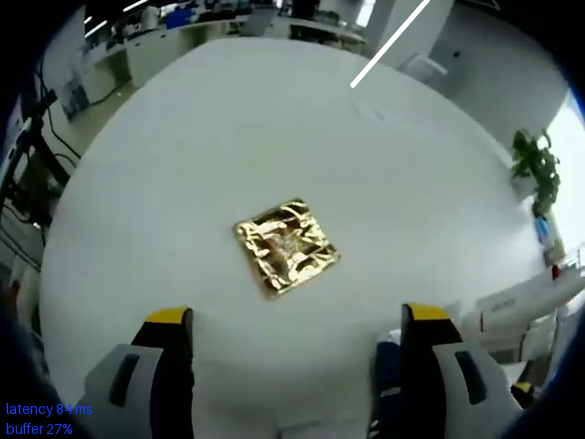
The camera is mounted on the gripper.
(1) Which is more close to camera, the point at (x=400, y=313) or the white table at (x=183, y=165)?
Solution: the point at (x=400, y=313)
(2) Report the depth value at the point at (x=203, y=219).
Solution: 14.7cm
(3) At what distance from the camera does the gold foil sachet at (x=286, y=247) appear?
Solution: 14.7cm
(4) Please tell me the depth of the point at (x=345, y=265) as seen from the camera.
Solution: 14.9cm
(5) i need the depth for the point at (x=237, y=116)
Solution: 21.5cm
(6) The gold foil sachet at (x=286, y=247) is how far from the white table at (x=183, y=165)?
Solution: 13.4cm
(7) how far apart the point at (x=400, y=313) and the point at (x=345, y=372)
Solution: 6.8cm
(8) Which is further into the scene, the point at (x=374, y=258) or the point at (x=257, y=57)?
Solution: the point at (x=257, y=57)
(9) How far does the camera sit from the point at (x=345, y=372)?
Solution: 10.8cm
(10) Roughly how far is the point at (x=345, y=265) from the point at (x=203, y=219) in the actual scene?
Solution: 12.2cm
